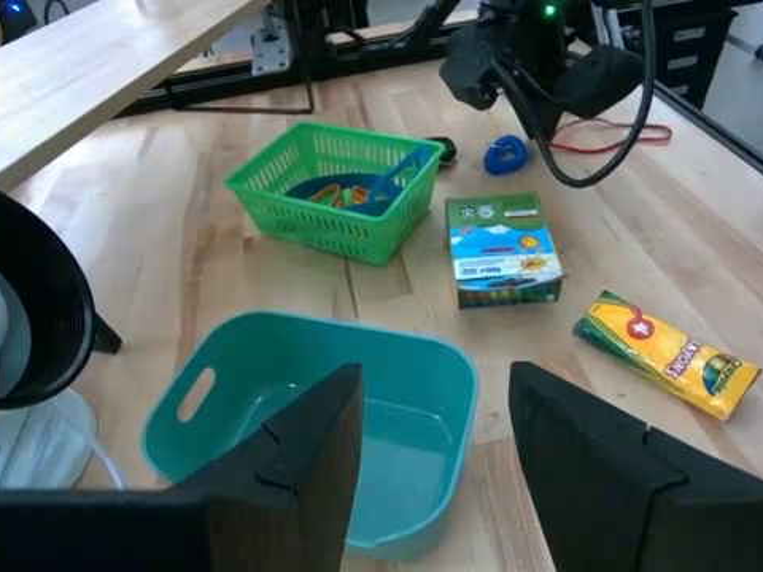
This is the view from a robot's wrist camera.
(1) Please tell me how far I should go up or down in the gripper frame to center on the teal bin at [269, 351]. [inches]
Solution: For the arm to point straight at the teal bin at [269, 351], its up/down shift in the gripper's own frame is 3 in down.
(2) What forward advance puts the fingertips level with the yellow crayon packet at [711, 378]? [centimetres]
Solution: 15 cm.
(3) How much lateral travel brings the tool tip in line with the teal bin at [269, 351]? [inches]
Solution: Just about 3 in to the left.
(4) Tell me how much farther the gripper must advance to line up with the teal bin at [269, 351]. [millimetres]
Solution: 180 mm along the approach axis.
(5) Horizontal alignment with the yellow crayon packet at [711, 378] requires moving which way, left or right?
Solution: Right, I think.
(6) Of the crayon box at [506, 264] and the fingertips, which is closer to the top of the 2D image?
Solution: The crayon box at [506, 264] is nearer the top of the 2D image than the fingertips.
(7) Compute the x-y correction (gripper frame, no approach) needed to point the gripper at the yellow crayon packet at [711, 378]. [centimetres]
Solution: Shift 16 cm to the right and 9 cm down.
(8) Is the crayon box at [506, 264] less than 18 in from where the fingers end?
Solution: Yes.
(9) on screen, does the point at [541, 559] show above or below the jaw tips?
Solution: The point at [541, 559] appears below the jaw tips in the picture.
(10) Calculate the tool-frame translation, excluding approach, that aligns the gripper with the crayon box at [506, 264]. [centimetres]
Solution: The sideways and vertical offset from the gripper's axis to the crayon box at [506, 264] is 7 cm to the right and 5 cm down.
